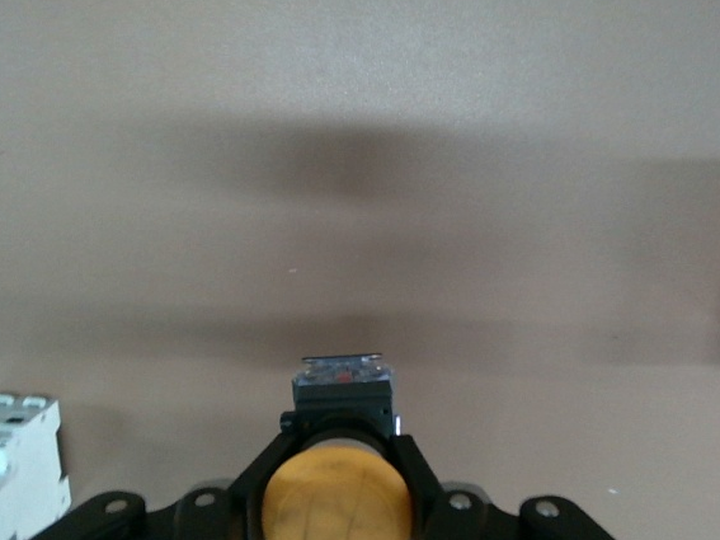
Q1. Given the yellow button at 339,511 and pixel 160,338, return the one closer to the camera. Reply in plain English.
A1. In the comparison between the yellow button at 339,511 and pixel 160,338, the closer to the camera is the yellow button at 339,511.

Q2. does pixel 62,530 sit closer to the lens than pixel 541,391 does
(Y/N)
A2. Y

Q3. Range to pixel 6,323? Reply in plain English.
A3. The distance between the lens and pixel 6,323 is 25.6cm.

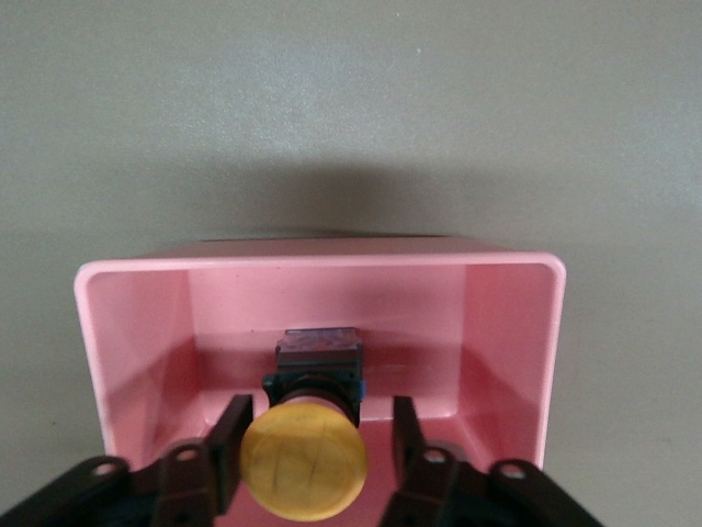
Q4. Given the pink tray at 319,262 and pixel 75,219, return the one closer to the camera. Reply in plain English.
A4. In the comparison between the pink tray at 319,262 and pixel 75,219, the closer to the camera is the pink tray at 319,262.

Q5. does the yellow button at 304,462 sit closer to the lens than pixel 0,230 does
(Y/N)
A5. Y

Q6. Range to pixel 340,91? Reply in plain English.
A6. The distance between the lens and pixel 340,91 is 17.4cm.

